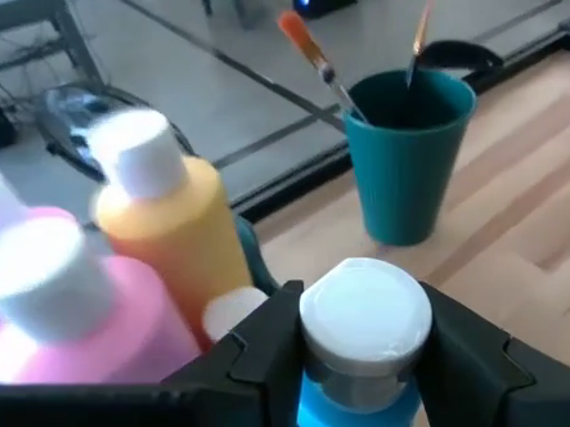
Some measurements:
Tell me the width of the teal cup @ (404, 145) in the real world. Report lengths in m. 0.067 m
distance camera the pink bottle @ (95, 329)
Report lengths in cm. 11.1 cm
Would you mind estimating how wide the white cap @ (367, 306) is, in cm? 2.6 cm
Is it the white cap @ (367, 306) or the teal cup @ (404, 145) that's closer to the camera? the white cap
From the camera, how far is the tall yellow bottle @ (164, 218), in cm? 14.6 cm
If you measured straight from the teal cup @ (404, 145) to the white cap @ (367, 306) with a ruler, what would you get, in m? 0.171 m
